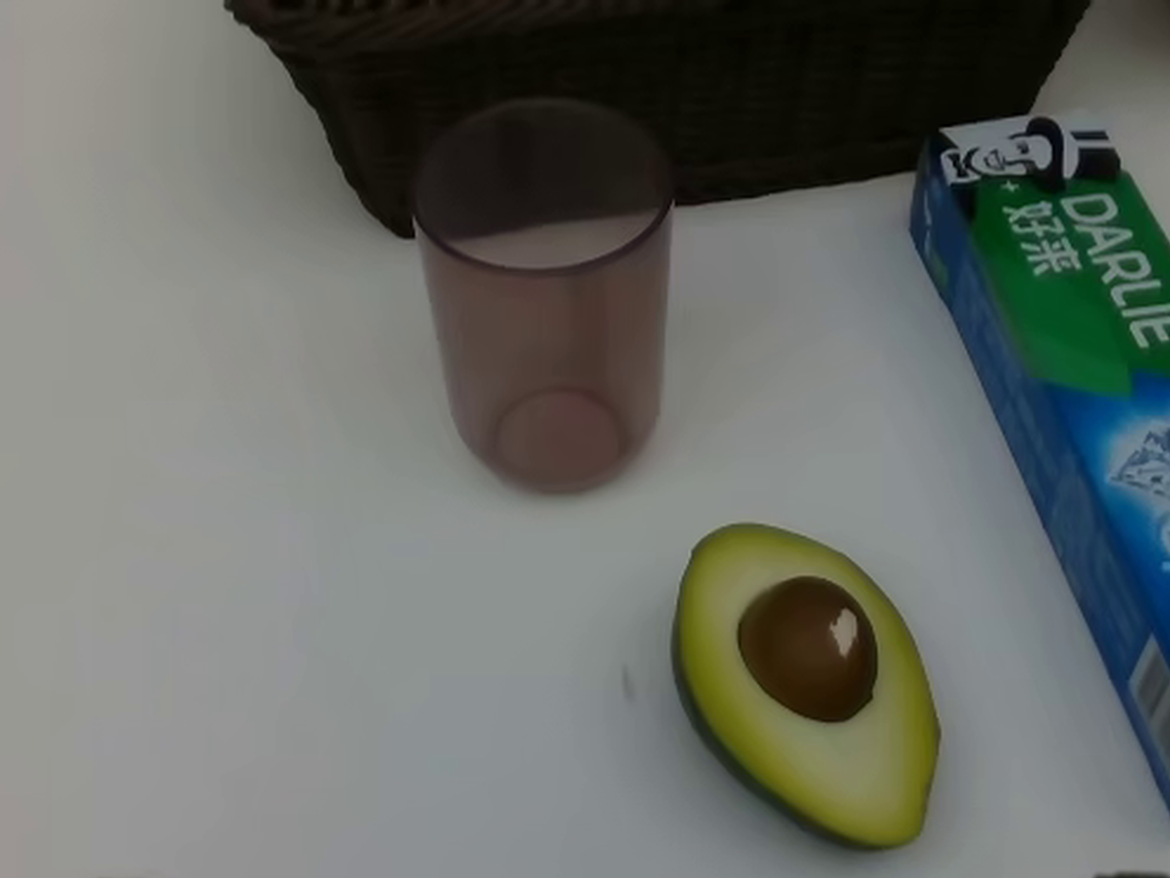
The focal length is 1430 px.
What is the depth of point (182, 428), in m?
0.44
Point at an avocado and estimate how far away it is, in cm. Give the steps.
Position in the image: (803, 685)
Opposite edges: (690, 563), (925, 798)
Size in the image = √((925 - 690)² + (798 - 563)²) = 332 px
Actual size ≈ 8.1 cm
Distance = focal length × actual size / size in the image = 1430 × 8.1 / 332 = 34.9 cm
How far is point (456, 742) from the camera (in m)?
0.38
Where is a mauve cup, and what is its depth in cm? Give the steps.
Position in the image: (546, 194)
Opposite edges: (542, 100), (542, 489)
Size in the image = 489 - 100 = 389 px
Actual size ≈ 10.9 cm
Distance = focal length × actual size / size in the image = 1430 × 10.9 / 389 = 40.1 cm
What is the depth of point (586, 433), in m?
0.41
